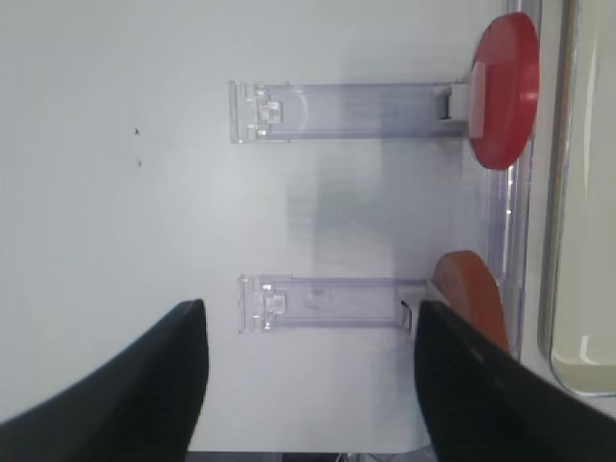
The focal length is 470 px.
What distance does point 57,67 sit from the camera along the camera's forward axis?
0.299 m

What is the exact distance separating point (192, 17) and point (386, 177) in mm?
157

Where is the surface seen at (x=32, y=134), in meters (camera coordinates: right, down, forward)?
(-0.178, -0.049, 0.306)

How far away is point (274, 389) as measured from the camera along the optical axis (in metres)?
0.329

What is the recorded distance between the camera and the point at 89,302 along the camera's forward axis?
323mm

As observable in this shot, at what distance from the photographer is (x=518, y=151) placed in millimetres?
232

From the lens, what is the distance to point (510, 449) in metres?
0.069

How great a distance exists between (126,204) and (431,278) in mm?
209

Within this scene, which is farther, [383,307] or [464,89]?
[383,307]

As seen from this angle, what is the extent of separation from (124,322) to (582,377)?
31.2 centimetres

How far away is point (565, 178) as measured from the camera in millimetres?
303

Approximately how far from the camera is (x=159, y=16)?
0.293 m

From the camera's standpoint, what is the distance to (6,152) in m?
0.308

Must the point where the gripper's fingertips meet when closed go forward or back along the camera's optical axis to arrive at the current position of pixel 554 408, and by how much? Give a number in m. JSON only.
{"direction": "back", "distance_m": 0.050}

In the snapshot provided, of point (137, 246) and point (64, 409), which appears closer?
point (64, 409)

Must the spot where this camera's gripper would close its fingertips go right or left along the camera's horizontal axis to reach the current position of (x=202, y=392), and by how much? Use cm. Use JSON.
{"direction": "left", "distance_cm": 2.7}

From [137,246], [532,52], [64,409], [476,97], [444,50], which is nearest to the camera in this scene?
[64,409]

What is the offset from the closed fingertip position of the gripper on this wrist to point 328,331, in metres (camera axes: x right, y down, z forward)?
(0.012, 0.055, 0.201)

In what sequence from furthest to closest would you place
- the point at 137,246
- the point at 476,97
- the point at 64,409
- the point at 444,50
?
1. the point at 137,246
2. the point at 444,50
3. the point at 476,97
4. the point at 64,409

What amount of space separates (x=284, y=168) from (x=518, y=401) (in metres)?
0.245

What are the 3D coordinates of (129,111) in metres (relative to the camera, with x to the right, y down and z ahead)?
(-0.115, -0.063, 0.303)

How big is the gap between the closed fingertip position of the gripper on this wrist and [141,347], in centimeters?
4.4

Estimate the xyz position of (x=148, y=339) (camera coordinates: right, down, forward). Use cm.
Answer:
(-3.2, 2.6, 9.5)

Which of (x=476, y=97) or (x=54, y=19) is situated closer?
(x=476, y=97)

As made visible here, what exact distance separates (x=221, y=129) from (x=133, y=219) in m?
0.085

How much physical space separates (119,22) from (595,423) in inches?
12.31

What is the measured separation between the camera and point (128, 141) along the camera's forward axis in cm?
30.6
